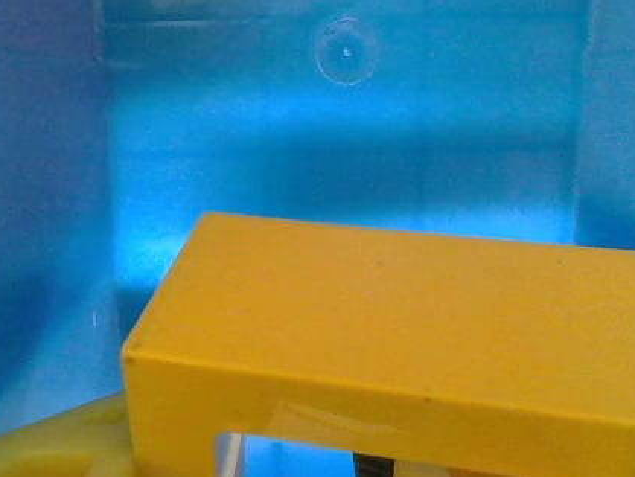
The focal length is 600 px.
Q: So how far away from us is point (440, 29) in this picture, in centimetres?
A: Point (440, 29) sits about 15.7 cm away.
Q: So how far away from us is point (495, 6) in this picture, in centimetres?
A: Point (495, 6) sits about 15.8 cm away.
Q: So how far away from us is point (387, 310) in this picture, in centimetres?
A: Point (387, 310) sits about 6.9 cm away.
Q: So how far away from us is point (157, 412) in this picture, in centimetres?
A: Point (157, 412) sits about 6.3 cm away.
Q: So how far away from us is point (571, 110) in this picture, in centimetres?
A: Point (571, 110) sits about 16.8 cm away.
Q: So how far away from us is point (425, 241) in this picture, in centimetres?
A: Point (425, 241) sits about 8.0 cm away.
